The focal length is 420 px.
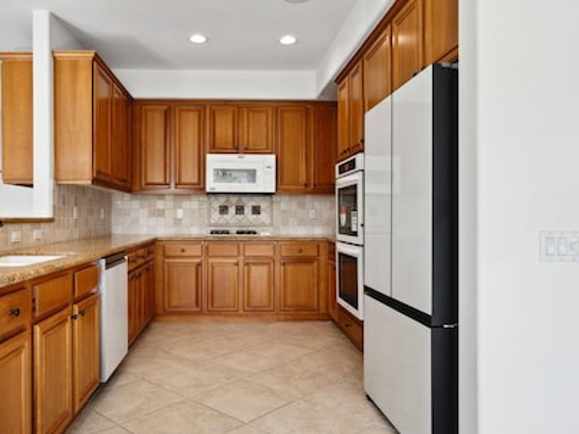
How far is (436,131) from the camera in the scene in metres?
1.81

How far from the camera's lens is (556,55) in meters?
1.71

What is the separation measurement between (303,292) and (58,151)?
265cm

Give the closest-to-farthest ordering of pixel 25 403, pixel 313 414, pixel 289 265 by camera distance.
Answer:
pixel 25 403 → pixel 313 414 → pixel 289 265

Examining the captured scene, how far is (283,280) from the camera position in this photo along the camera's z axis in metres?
4.35

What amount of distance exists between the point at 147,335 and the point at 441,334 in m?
2.74

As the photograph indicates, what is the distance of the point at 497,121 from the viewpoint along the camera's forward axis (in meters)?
1.67

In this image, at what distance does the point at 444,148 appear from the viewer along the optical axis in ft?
5.96

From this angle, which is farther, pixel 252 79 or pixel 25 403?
pixel 252 79

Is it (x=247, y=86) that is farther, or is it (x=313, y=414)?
(x=247, y=86)

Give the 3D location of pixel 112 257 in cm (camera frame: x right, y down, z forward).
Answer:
(-117, 27, 265)

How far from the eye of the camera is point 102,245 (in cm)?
291

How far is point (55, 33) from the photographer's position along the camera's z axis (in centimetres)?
311

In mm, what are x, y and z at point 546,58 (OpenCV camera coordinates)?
(934, -587, 1709)

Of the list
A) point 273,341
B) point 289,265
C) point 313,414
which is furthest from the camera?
point 289,265

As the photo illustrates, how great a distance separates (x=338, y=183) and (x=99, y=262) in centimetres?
206

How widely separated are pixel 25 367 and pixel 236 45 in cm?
325

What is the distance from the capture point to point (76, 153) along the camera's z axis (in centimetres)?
308

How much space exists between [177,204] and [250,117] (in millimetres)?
1291

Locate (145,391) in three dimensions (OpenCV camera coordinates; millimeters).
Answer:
(-899, 1082, 2513)

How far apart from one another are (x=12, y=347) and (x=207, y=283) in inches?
112

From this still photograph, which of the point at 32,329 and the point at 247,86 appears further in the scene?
the point at 247,86

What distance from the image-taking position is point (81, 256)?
2.05 m
